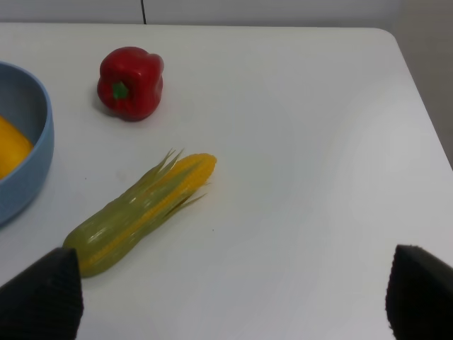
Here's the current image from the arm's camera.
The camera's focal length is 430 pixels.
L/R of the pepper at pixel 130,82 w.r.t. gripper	left
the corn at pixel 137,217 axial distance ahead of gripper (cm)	26.5
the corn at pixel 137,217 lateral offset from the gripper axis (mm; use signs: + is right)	-80
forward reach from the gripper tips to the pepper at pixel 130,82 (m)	0.404
